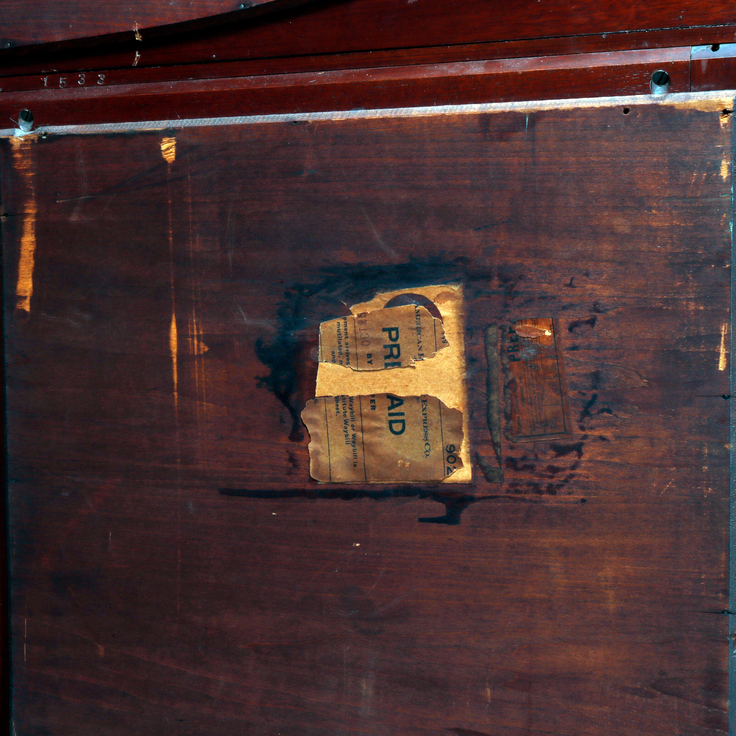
[request] depth of the yellowed paper label @ (x=422, y=371)
[reply] 35.2cm
[request] What's the depth to the partial label fragment @ (x=383, y=438)?
[reply] 35.3cm
[request] how about the spot at pixel (x=426, y=613), is it farther than 70cm from the camera
(yes/no)
[reply] No
[request] Looking at this photo, what's the depth of the spot at pixel (x=691, y=378)?
[reply] 34.0cm
